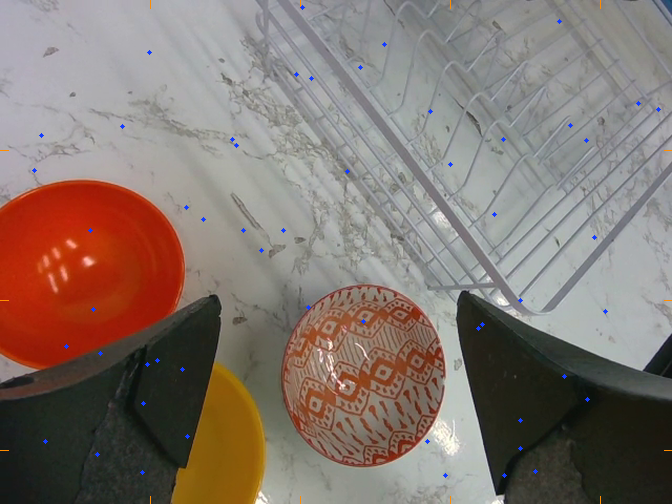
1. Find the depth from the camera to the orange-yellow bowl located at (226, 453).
The camera sees the orange-yellow bowl located at (226, 453) at a depth of 24.9 centimetres.
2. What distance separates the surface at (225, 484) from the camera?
The range from the camera to the surface at (225, 484) is 23.9 centimetres.
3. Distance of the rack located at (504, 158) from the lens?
Seen from the camera, the rack located at (504, 158) lies at a depth of 41.9 centimetres.
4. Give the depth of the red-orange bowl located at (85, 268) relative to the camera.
Judging by eye, the red-orange bowl located at (85, 268) is 26.6 centimetres from the camera.
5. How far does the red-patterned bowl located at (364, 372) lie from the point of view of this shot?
The z-distance from the camera to the red-patterned bowl located at (364, 372) is 32.1 centimetres.
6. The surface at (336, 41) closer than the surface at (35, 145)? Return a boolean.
false
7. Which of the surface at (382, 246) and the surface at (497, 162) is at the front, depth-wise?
Between the surface at (497, 162) and the surface at (382, 246), the nearer to the camera turns out to be the surface at (382, 246).
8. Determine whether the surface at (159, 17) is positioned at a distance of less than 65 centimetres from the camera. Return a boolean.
true
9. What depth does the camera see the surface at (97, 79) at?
The camera sees the surface at (97, 79) at a depth of 31.6 centimetres.
